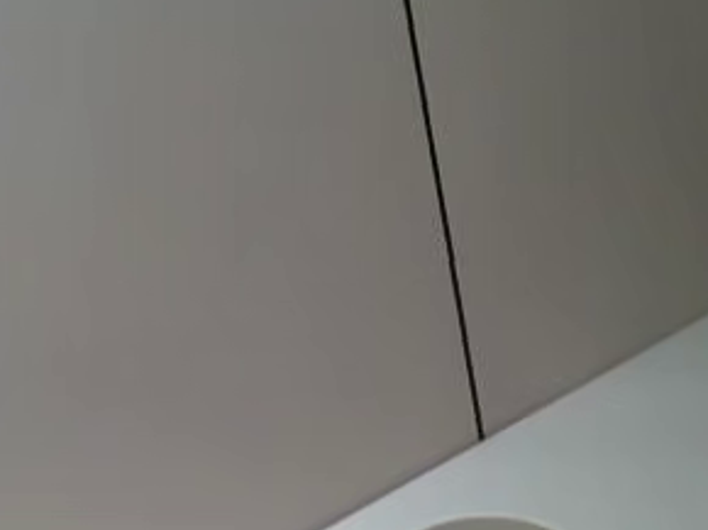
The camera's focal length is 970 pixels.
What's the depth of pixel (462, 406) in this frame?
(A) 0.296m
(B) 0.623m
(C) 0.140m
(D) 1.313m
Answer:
(B)
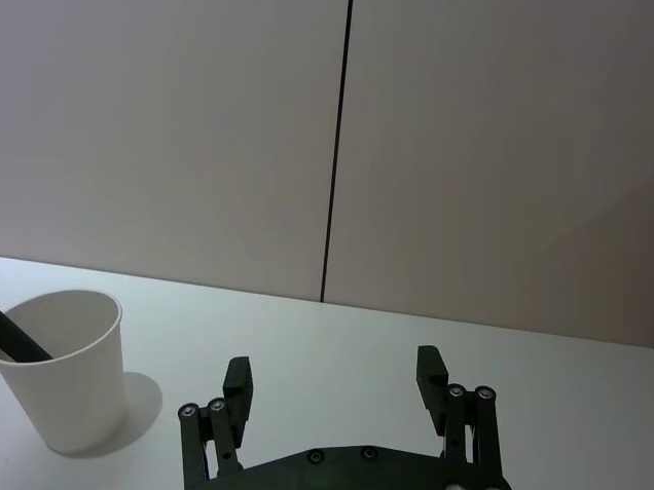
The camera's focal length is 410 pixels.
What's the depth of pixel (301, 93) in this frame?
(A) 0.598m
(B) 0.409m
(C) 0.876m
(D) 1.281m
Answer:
(B)
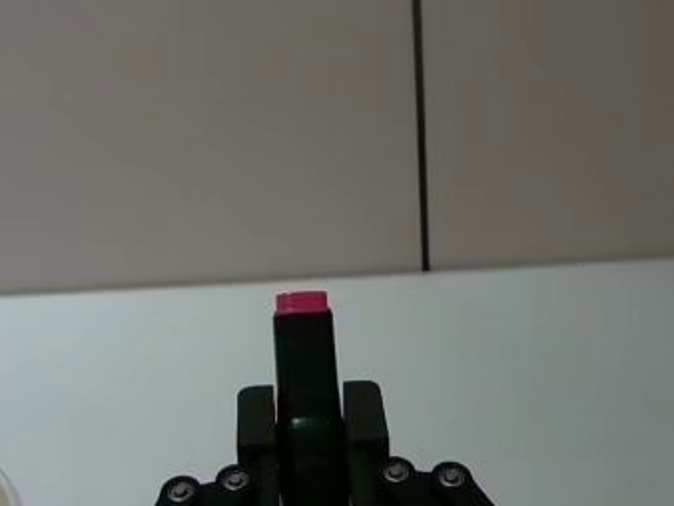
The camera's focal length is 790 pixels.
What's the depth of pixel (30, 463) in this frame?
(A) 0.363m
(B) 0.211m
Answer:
(A)
